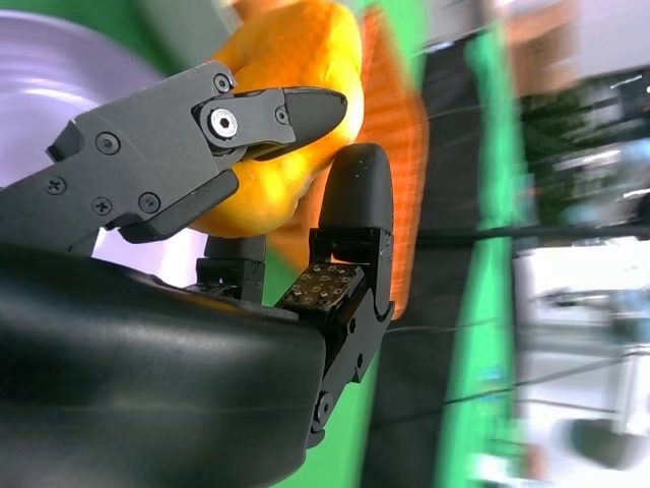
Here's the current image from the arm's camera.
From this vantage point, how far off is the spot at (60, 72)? About 204 mm
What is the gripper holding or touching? The gripper is touching a rounded, shiny yellow-orange object.
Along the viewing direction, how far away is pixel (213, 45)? About 222 mm
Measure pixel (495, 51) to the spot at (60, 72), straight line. About 1444 mm
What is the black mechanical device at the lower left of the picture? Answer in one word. Gripper
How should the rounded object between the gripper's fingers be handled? Grip it gently but securely from both sides, since its smooth, curved surface could slip.
